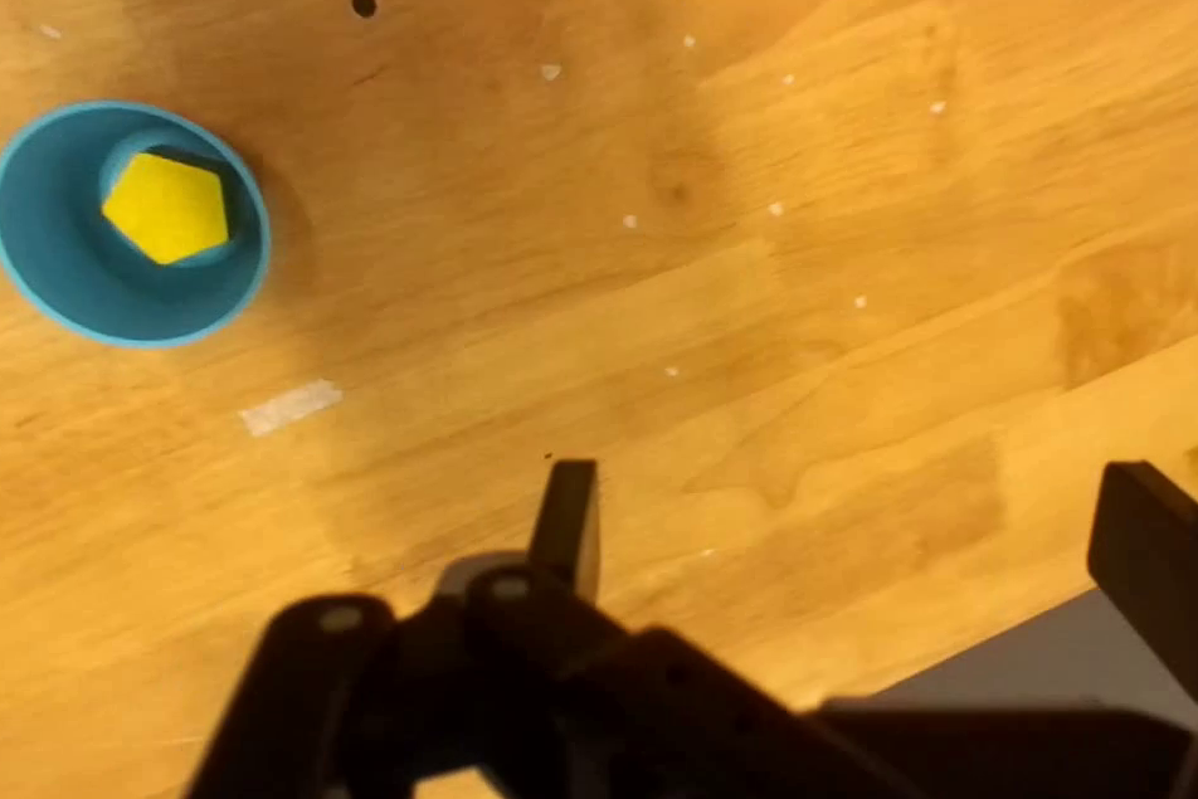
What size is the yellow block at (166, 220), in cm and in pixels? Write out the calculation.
Real span ≈ 4.1 cm
Edge pixels: (153, 261), (186, 162)
Apparent span = √((186 − 153)² + (261 − 162)²) = 104 px
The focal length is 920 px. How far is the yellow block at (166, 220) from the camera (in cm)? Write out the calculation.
Distance = focal length × real span ÷ apparent span = 920 × 4.1 ÷ 104 = 36.3 cm
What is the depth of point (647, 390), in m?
0.451
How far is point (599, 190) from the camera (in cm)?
41.2
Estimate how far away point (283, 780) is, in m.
0.082
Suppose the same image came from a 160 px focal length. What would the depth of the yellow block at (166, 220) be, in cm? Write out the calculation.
Distance = focal length × real span ÷ apparent span = 160 × 4.1 ÷ 104 = 6.3 cm
